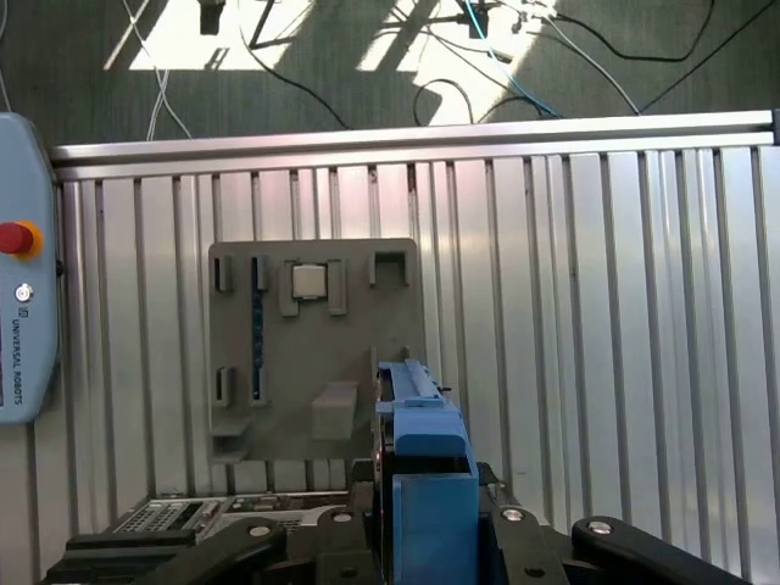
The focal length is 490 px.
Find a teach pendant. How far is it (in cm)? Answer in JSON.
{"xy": [26, 268], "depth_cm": 45.1}
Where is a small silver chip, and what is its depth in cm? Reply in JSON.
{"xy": [308, 282], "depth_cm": 47.2}
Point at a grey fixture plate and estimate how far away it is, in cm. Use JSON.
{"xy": [311, 354], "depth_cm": 47.9}
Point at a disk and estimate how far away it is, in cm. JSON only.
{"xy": [421, 445], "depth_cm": 12.2}
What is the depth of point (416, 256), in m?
0.487
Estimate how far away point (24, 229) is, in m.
0.440
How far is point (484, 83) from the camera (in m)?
1.342
